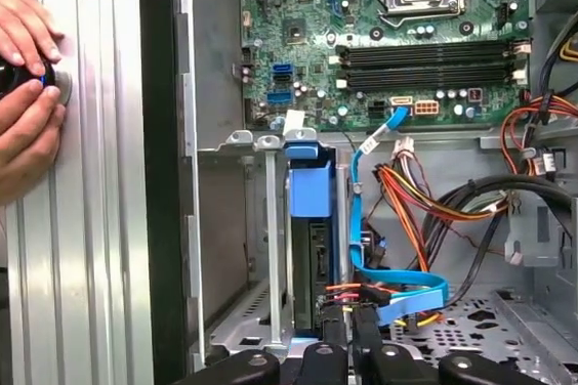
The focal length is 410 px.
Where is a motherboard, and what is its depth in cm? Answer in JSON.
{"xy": [371, 16], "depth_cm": 35.7}
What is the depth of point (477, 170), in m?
0.357
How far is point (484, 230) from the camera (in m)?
0.356
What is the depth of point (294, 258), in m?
0.229
